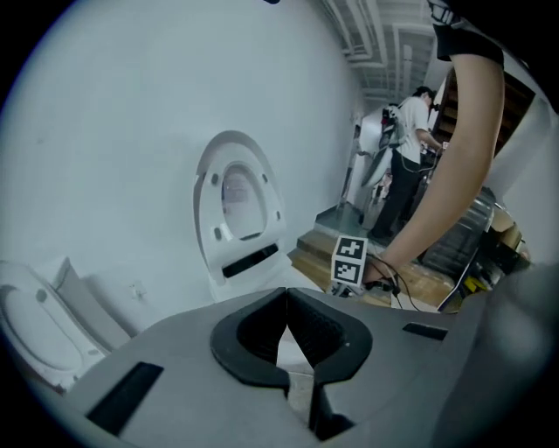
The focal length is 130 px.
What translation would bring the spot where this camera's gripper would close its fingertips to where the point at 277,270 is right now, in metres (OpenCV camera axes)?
(-0.033, 0.183, 0.537)

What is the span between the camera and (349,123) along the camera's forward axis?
1.578m

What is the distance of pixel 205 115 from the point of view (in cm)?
38.7

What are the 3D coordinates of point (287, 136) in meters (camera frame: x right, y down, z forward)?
(0.037, -0.577, 0.783)

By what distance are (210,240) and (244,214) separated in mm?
216

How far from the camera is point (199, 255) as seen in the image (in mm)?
579

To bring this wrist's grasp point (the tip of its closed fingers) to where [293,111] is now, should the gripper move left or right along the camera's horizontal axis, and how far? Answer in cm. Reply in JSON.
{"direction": "right", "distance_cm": 7.0}

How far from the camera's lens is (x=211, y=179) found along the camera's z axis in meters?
0.399

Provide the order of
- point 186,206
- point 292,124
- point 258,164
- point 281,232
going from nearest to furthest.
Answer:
1. point 186,206
2. point 258,164
3. point 281,232
4. point 292,124

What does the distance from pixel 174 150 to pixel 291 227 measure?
102.9 cm

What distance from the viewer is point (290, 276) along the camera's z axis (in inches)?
25.70

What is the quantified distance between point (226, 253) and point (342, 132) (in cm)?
196.6

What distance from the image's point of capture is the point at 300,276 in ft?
2.136

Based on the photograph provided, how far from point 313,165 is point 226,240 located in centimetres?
105.8

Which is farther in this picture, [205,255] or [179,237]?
[179,237]

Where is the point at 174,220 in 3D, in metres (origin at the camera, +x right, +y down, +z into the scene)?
(-0.433, -0.013, 0.445)

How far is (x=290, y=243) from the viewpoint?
130.9 centimetres

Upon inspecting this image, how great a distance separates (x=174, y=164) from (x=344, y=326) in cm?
60.0

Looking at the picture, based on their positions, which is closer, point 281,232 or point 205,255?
point 205,255

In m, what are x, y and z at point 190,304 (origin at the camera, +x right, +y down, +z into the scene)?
(-0.520, 0.461, 0.596)

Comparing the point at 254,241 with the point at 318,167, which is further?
the point at 318,167

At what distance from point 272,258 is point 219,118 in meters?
0.677

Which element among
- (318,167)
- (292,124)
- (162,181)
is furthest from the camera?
(318,167)

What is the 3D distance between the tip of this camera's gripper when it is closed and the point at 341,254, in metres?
0.166

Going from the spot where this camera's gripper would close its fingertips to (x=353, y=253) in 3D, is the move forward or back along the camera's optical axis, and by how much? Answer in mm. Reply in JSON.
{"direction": "forward", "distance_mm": 117}

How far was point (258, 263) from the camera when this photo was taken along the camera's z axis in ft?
1.883

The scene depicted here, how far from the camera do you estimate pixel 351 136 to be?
1.798m
